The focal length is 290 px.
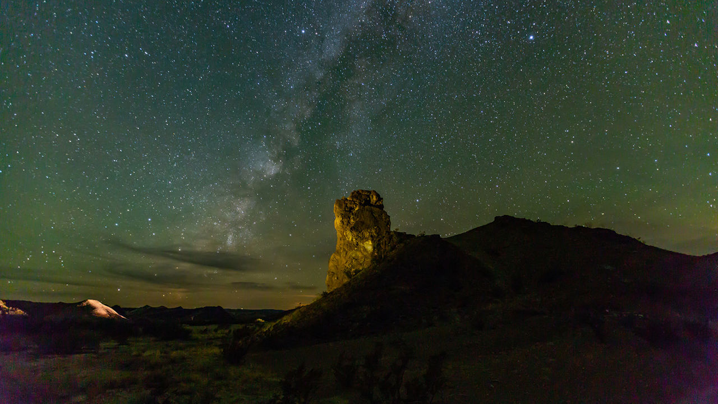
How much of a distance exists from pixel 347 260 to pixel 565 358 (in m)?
20.3

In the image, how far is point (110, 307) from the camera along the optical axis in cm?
3005

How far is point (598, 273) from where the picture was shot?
20.5 metres

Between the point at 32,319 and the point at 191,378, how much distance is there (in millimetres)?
19397

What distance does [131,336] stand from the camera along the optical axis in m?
19.0

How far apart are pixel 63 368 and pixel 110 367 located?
3.92 ft

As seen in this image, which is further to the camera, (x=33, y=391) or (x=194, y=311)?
(x=194, y=311)

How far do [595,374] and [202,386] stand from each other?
407 inches

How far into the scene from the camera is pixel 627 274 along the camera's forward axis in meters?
20.0

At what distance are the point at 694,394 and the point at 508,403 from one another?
4.16m

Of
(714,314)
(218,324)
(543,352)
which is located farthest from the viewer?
(218,324)

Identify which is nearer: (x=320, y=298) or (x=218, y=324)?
(x=320, y=298)

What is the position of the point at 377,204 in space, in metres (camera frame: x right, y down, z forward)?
(1.90, 0.28, 29.36)

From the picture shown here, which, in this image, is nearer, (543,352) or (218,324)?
(543,352)

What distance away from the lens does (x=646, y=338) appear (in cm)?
1016

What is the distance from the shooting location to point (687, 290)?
16000 mm

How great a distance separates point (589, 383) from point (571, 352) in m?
2.77

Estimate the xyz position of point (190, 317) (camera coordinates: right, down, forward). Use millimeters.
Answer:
(-29157, 20152, 50438)

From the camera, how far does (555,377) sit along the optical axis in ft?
24.7

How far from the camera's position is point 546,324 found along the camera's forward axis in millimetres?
12602

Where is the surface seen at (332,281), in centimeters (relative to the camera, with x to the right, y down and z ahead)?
(-256, 781, 2848)

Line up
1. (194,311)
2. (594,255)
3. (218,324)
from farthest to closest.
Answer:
(194,311), (218,324), (594,255)

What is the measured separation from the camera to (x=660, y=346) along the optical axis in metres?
9.55
